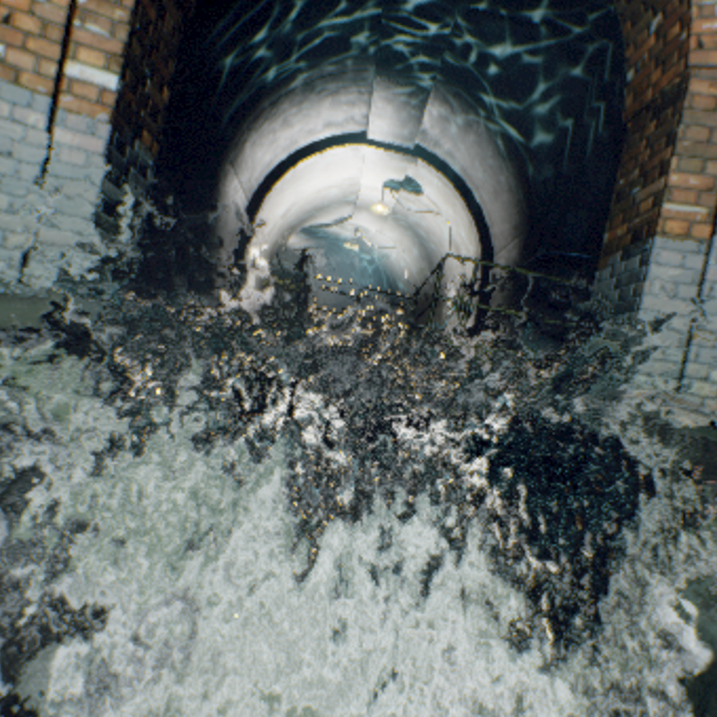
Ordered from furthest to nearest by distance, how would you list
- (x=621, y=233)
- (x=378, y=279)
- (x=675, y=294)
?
(x=378, y=279), (x=621, y=233), (x=675, y=294)

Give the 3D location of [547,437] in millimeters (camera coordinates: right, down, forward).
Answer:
(1363, 587, 4795)

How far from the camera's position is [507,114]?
9.16m

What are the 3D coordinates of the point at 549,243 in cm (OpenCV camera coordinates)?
(252, -147, 903)

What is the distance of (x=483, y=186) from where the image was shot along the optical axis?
11.4 metres

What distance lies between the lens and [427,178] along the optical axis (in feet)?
43.4

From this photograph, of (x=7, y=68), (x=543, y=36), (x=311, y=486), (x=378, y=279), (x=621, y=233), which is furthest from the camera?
(x=378, y=279)

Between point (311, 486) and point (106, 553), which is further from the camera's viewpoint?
point (311, 486)

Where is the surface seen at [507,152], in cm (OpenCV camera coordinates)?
(211, -285, 984)

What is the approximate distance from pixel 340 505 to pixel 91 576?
34.9 inches

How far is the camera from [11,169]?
374cm

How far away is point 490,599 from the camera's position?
1672 mm

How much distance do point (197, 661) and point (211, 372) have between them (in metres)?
7.10

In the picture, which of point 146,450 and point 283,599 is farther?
point 146,450

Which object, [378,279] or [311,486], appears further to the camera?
[378,279]

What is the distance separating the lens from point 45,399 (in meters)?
2.22

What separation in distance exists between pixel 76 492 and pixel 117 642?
0.66m

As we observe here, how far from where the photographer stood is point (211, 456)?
2725mm

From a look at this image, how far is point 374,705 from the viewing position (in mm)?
1203

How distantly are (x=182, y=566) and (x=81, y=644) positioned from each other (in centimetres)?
35

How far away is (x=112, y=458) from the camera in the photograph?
2174 mm

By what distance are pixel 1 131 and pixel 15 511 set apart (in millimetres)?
3192

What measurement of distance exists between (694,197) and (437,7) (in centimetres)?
484
